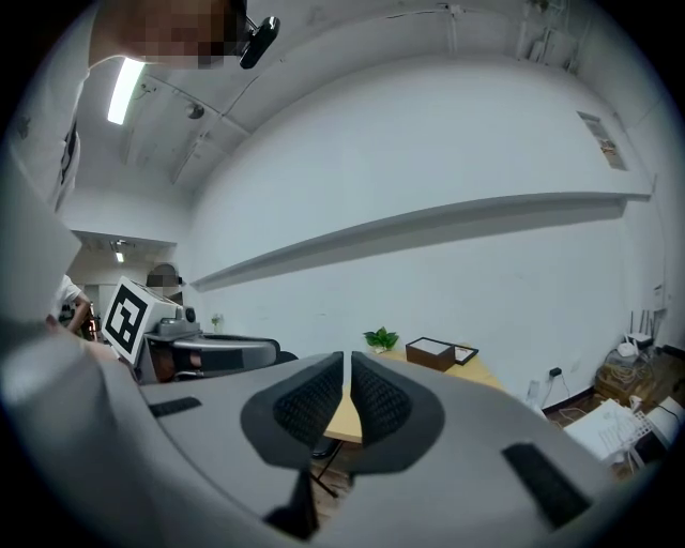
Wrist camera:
**Question:** which is nearer, the spot at pixel (344, 334) or the spot at pixel (221, 330)
Reply in plain English.
**Answer:** It looks like the spot at pixel (344, 334) is nearer.

**Question:** what depth is the spot at pixel (201, 239) at
Reply in plain English.
**Answer:** 1824 mm from the camera.

**Question:** please estimate depth for the spot at pixel (428, 239)
Reply in plain English.
**Answer:** 884 mm.

**Question:** How far away from the viewer does the spot at pixel (426, 204) sit? Reply in plain English.
**Answer:** The camera is 742 mm from the spot at pixel (426, 204).

